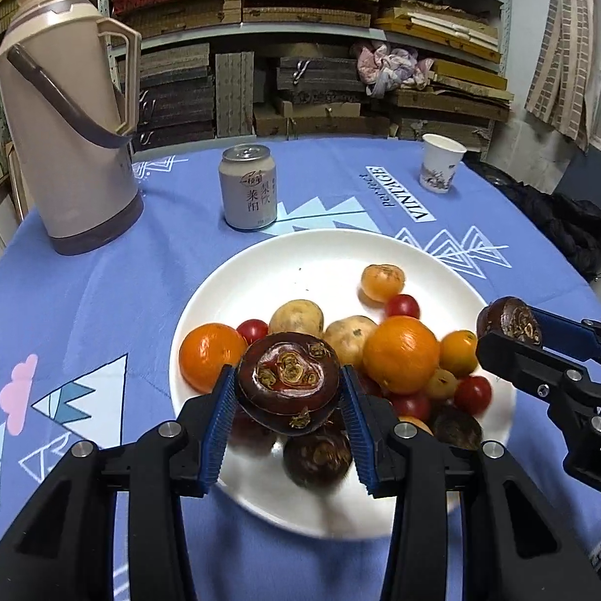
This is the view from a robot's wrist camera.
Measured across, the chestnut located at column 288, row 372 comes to 3.8 cm.
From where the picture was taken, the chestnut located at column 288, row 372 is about 10.8 cm away.
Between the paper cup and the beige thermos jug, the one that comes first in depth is the beige thermos jug.
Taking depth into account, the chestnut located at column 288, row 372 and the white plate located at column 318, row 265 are 18.9 cm apart.
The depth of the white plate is 28.7 cm.
